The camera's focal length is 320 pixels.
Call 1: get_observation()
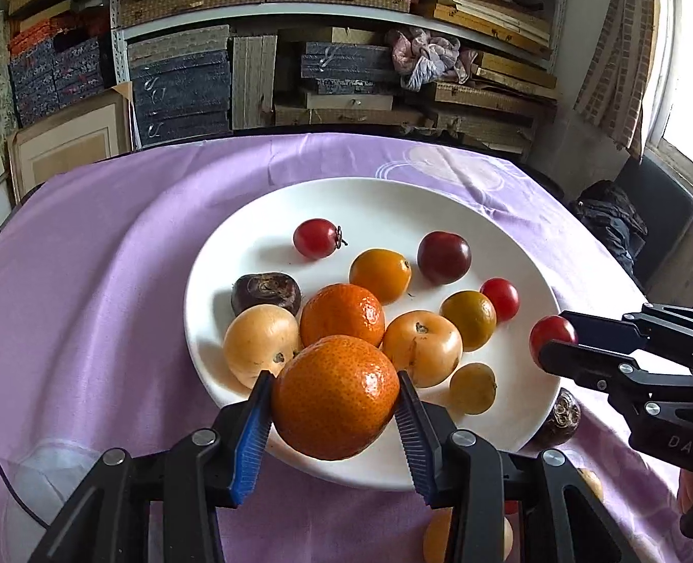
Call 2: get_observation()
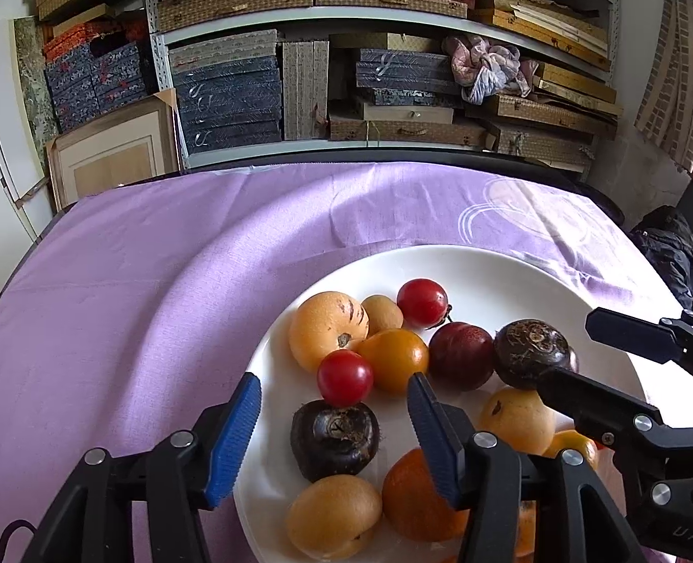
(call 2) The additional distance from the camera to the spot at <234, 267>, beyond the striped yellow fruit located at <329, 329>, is 0.089 m.
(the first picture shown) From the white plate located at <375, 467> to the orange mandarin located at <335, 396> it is 0.058 m.
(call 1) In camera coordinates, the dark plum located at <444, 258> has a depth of 0.215 m.
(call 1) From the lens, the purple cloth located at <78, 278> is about 0.214 m away.
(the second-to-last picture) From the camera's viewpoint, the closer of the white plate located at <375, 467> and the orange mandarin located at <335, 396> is the orange mandarin.
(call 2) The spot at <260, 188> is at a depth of 0.362 m.
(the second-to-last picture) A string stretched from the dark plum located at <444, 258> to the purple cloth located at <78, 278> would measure 0.317 m.
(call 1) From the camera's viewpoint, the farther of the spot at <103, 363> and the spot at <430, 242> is the spot at <430, 242>.
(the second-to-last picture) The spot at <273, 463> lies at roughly 0.137 m from the camera.
